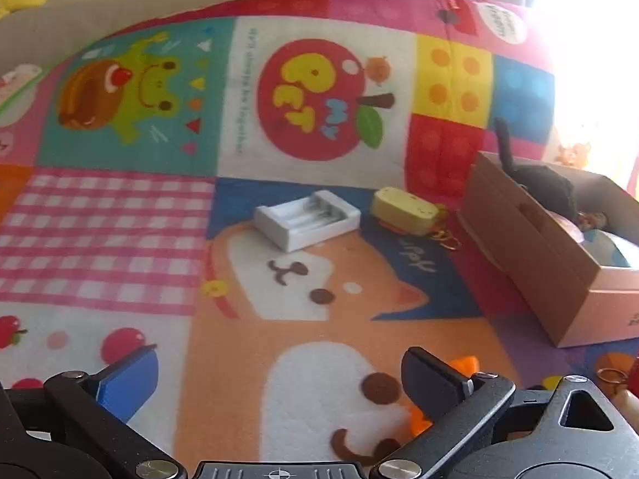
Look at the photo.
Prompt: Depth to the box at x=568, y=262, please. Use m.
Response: ~0.225 meters

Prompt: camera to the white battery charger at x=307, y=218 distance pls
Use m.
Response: ~0.338 meters

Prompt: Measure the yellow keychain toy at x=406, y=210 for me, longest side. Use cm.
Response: ~5.8 centimeters

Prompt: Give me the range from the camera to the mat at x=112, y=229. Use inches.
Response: ~12.7 inches

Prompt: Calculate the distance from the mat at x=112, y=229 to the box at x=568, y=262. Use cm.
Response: ~34.8 centimeters

